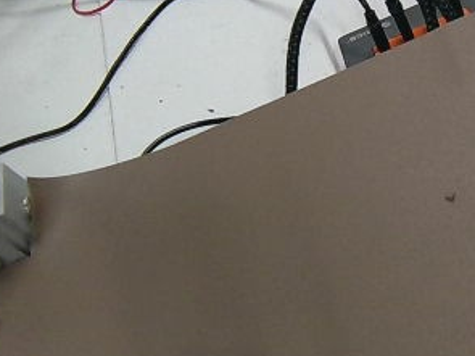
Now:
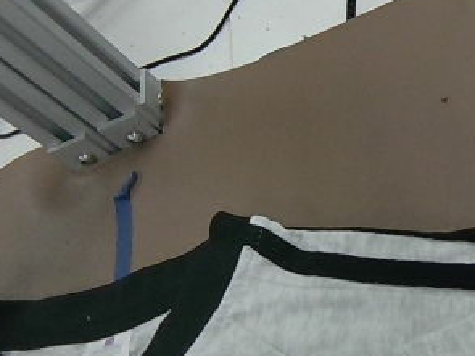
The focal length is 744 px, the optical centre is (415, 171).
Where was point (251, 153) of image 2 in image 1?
[171, 283]
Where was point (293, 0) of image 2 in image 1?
[193, 66]
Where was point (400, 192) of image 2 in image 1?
[407, 336]
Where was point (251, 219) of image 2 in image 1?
out of view
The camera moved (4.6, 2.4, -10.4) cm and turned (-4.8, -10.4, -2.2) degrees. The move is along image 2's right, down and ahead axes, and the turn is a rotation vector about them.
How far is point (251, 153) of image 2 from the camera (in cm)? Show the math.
Match in image 1: (171, 283)
Lens distortion: small
With the camera's turn undone = (171, 283) rotated by (4.8, 10.4, 2.2) degrees = (312, 210)
Parallax in x = 312 − 251 = 61 px
Pixels from centre = 312 − 415 = -103 px
Depth = (focal length × move right − pixels from centre × move ahead) / parallax = (744 × 4.6 − (-103) × (-10.4)) / 61 = (3422.4 − 1071.2) / 61 = 2351.2 / 61 = 38.5 cm
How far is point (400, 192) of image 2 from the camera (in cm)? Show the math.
Match in image 1: (407, 336)
Lens distortion: small
With the camera's turn undone = (407, 336) rotated by (4.8, 10.4, 2.2) degrees = (537, 275)
Parallax in x = 537 − 400 = 137 px
Pixels from centre = 537 − 415 = 122 px
Depth = (focal length × move right − pixels from centre × move ahead) / parallax = (744 × 4.6 − 122 × (-10.4)) / 137 = (3422.4 − (-1268.8)) / 137 = 4691.2 / 137 = 34.2 cm
